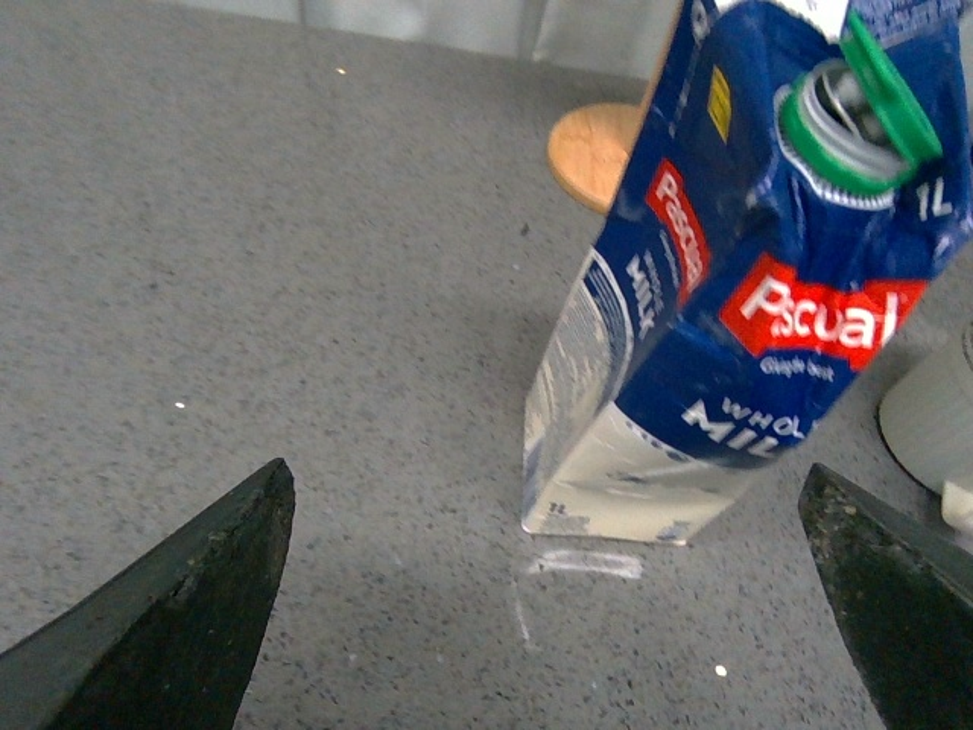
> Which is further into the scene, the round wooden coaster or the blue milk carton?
the round wooden coaster
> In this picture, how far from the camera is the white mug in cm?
29.3 centimeters
